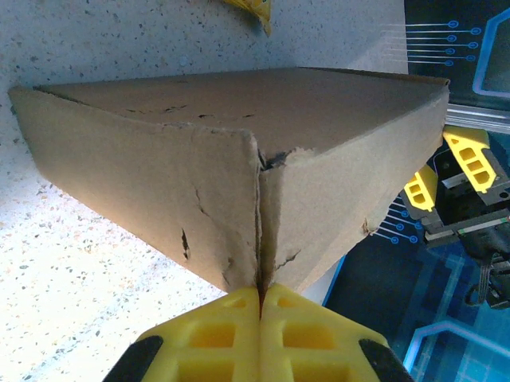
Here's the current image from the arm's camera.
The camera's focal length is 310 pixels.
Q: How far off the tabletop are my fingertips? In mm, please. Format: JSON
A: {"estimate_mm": 158}
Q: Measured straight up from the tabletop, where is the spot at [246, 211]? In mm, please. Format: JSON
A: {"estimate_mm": 152}
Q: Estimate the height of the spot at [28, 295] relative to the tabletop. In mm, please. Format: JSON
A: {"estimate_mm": 0}
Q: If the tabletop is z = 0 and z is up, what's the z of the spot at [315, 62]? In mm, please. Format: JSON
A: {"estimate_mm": 0}
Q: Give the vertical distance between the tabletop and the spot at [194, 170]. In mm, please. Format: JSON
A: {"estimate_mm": 133}
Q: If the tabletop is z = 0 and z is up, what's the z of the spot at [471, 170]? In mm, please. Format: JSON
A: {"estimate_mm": 196}
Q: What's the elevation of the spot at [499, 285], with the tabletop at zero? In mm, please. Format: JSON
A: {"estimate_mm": 251}
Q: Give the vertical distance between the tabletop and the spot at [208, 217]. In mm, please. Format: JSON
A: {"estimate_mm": 137}
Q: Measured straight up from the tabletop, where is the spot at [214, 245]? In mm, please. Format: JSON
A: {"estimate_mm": 139}
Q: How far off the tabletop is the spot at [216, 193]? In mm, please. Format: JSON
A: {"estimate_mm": 141}
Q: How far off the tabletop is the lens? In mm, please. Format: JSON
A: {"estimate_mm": 198}
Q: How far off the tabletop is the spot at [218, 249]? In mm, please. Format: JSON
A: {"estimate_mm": 140}
